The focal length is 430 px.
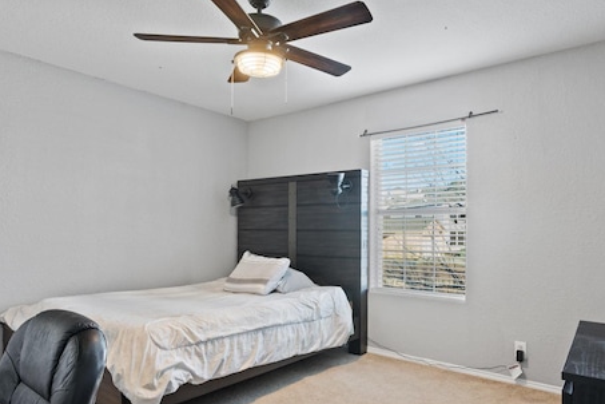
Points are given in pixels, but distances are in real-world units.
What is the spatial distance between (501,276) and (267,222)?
2.45 meters

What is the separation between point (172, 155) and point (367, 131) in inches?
77.6

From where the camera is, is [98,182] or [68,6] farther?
[98,182]

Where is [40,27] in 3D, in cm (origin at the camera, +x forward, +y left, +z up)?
(294, 169, 112)

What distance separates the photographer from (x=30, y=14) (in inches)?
109

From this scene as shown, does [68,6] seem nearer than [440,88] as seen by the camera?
Yes

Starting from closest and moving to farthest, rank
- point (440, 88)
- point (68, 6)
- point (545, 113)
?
point (68, 6)
point (545, 113)
point (440, 88)

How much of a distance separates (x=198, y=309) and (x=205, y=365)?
0.43 m

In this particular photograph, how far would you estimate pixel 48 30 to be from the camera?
2975 millimetres

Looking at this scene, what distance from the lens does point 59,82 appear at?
143 inches

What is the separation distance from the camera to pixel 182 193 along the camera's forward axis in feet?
14.7

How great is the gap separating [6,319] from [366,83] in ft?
11.1

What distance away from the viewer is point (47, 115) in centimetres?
355

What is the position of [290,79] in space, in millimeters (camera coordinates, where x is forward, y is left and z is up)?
(3776, 96, 1044)

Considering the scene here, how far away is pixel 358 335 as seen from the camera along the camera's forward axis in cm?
393

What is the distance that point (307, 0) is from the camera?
2.52 m

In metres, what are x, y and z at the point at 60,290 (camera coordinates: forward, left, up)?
(3.52, 1.96, -0.73)

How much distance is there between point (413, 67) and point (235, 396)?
113 inches

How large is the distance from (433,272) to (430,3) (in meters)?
2.15

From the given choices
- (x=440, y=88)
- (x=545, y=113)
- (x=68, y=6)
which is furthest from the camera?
(x=440, y=88)

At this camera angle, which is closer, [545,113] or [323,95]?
[545,113]

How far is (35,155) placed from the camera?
3467 mm

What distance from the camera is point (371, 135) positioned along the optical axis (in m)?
4.15
